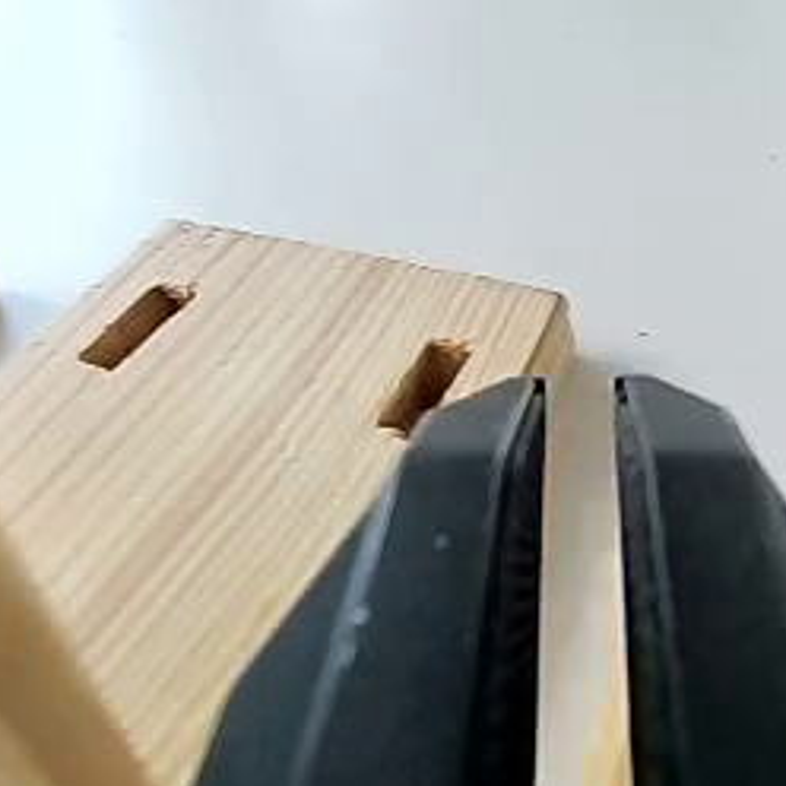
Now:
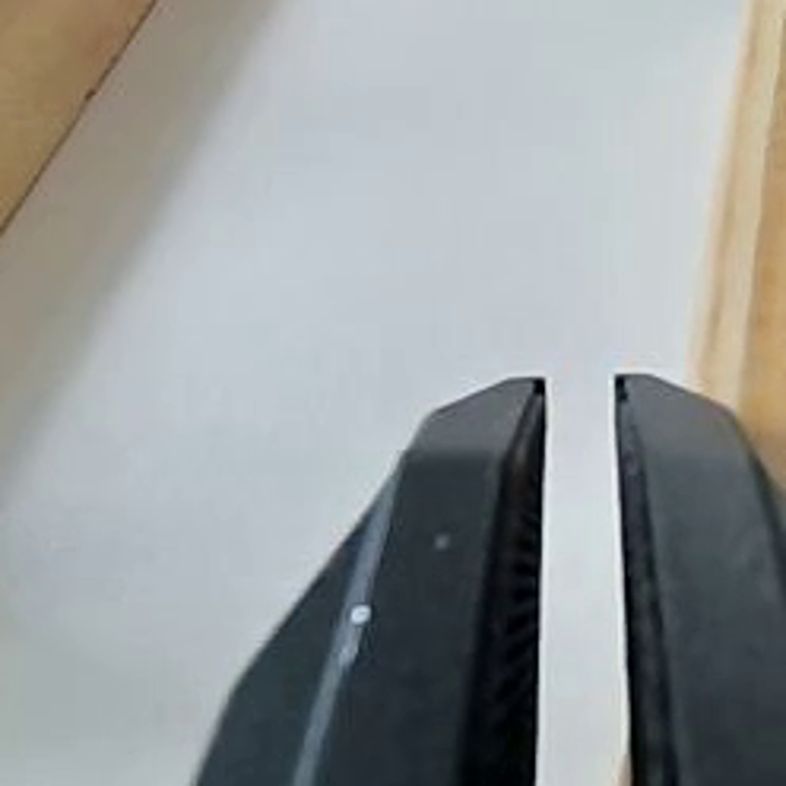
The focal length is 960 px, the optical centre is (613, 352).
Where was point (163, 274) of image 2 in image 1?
[544, 757]
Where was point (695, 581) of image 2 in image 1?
on the gripper
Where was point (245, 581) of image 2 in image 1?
out of view
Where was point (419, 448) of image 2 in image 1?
on the gripper
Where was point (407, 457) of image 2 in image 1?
on the gripper
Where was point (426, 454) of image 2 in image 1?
on the gripper
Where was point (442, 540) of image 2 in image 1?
on the gripper
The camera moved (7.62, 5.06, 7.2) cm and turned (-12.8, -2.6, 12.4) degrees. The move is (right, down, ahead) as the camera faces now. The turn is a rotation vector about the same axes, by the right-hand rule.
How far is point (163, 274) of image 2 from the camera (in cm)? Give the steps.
In image 1: (544, 757)
Lens distortion: small
Corrected for the turn = (544, 757) rotated by (12.8, 2.6, -12.4) degrees = (651, 524)
Disparity in x = 651 - 163 = 488 px
Pixels from centre = 651 - 613 = 38 px
Depth = (focal length * move right - pixels from centre * move ahead) / disparity = (960 * 7.62 - 38 * 7.2) / 488 = (7315.2 - 273.6) / 488 = 7041.6 / 488 = 14.4 cm
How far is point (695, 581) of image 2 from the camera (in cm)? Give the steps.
In image 1: it moves with the camera, so can't triangulate
Depth by eye ~ 6.7 cm
